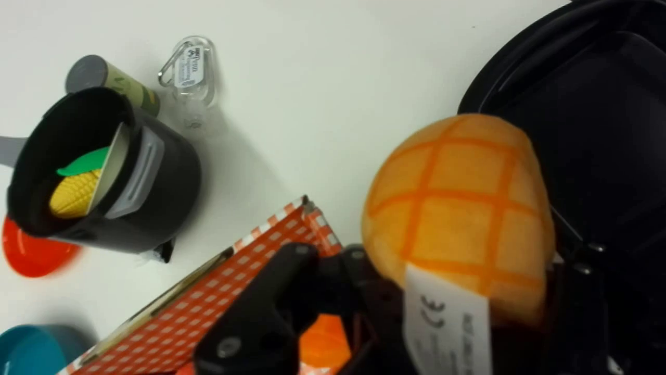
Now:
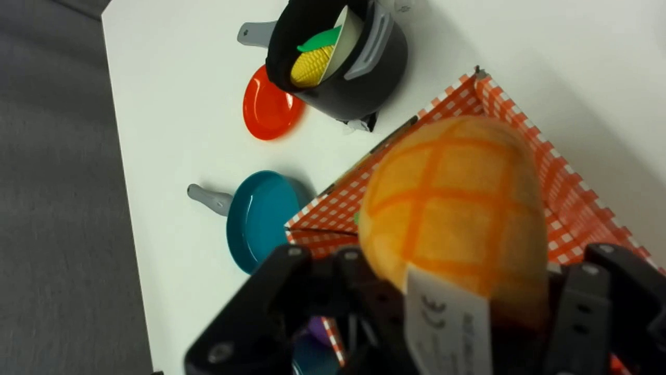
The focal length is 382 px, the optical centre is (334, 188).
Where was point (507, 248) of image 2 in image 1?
on the gripper
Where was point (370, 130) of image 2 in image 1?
[166, 261]
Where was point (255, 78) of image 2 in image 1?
hidden
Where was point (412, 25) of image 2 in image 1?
[208, 142]
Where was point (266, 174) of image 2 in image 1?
[25, 330]
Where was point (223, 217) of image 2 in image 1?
out of view
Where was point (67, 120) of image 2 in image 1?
out of view
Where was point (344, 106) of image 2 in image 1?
[120, 244]
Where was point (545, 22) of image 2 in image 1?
[333, 148]
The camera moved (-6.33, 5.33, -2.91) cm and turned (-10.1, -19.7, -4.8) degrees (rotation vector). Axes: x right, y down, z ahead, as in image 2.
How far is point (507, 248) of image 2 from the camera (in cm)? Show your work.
Same point in image 1: it moves with the camera, so can't triangulate
Estimated depth ≈ 10.1 cm
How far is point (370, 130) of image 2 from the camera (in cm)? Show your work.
Same point in image 1: (166, 261)
Lens distortion: small
Without the rotation = (166, 261) rotated by (10.1, 19.7, 4.8) degrees = (306, 181)
Parallax in x = 306 - 370 = -64 px
Pixels from centre = 306 - 334 = -28 px
Depth = (focal length · move right - pixels from centre · move ahead) / parallax = (382 · (-6.33) - (-28) · (-2.91)) / (-64) = (-2418.06 - 81.48) / (-64) = -2499.54 / (-64) = 39.1 cm
